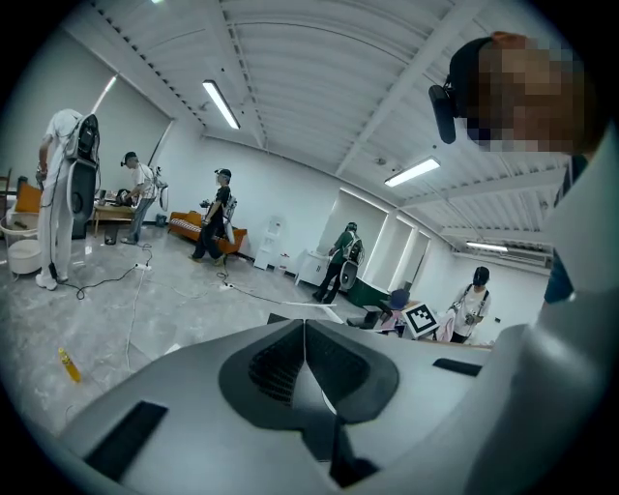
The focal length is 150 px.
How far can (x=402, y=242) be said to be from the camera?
12.658 ft

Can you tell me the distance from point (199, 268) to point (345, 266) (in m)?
2.373

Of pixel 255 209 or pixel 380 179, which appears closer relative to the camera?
pixel 380 179

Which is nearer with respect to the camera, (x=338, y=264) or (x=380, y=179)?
(x=338, y=264)

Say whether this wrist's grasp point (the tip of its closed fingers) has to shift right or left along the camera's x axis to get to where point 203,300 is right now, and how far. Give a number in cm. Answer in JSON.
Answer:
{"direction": "left", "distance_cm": 119.5}

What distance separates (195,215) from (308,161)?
297.3cm

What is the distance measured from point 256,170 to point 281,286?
278.9cm

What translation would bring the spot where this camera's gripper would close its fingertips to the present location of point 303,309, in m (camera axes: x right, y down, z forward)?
(-0.074, 0.911, 2.068)

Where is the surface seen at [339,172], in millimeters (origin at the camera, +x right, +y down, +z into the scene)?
(728, -1698, 3025)

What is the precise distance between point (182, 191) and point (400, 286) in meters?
6.838

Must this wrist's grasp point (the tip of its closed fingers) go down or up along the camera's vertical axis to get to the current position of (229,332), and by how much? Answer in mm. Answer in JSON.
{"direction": "down", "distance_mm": 748}

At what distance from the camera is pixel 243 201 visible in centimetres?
328.9

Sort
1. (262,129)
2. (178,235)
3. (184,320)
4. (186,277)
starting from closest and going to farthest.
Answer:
(184,320) → (186,277) → (262,129) → (178,235)

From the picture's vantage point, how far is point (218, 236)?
283.4 centimetres

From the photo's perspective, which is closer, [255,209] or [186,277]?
[186,277]

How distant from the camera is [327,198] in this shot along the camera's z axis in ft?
11.472

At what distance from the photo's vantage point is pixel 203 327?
107.8 cm

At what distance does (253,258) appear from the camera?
3476 millimetres

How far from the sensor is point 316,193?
11.308ft

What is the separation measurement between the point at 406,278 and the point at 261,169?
5.190 meters

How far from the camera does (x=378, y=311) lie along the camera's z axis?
53.8 cm

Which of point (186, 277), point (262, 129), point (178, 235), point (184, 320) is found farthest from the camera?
point (178, 235)

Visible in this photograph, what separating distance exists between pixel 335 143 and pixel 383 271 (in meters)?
3.480

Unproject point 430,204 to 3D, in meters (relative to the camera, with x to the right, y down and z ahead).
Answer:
(2.911, -1.033, 2.776)

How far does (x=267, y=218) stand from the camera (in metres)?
3.387

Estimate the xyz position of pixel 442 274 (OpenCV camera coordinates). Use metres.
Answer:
(4.684, 0.903, 3.975)

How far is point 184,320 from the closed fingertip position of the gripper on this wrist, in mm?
1580
